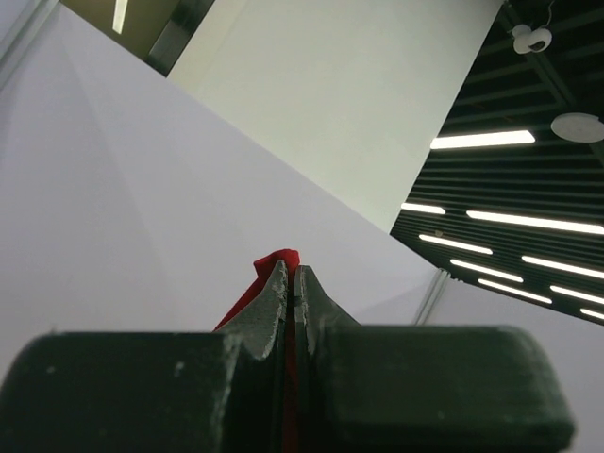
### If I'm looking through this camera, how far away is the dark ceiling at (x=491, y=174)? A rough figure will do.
About 2.6 m.

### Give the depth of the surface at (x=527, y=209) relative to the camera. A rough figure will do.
About 2.8 m.

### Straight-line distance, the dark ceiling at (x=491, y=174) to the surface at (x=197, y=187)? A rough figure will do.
About 2.4 m.

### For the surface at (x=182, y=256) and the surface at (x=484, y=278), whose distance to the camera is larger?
The surface at (x=484, y=278).

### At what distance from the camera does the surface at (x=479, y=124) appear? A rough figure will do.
About 2.2 m.

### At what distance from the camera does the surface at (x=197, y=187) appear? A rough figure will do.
About 0.8 m.

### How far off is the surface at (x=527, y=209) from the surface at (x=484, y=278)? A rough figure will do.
About 1.6 m.

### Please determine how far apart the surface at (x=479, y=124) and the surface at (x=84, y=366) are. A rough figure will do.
About 2.5 m.

